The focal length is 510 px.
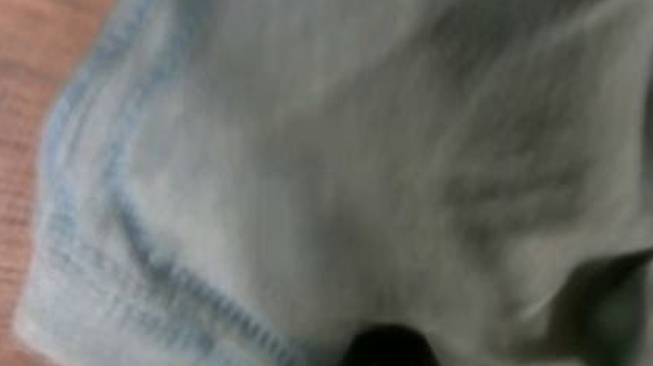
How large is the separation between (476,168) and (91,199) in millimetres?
60

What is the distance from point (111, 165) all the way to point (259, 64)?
0.082ft

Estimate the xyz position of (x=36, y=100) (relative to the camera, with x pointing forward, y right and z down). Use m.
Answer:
(0.071, -0.038, -0.011)

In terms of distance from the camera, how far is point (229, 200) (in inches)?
3.25

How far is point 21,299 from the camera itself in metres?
0.08

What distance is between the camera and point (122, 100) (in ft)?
0.24

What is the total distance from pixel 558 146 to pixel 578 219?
0.02m

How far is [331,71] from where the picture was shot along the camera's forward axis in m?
0.08

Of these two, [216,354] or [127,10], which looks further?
[216,354]

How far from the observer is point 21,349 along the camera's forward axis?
0.09m

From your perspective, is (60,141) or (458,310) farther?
(458,310)

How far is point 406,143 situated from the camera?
0.08m

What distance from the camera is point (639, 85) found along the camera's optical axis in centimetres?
8.3

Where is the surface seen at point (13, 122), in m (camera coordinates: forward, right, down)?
(0.072, -0.041, -0.008)

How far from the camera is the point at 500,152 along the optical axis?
8.5 cm

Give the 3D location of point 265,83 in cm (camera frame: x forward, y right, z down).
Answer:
(7.6, -0.9, -1.5)

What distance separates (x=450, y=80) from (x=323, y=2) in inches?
0.95

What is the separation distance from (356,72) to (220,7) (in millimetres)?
21

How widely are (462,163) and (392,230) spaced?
17 millimetres

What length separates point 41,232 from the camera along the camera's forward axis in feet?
0.26
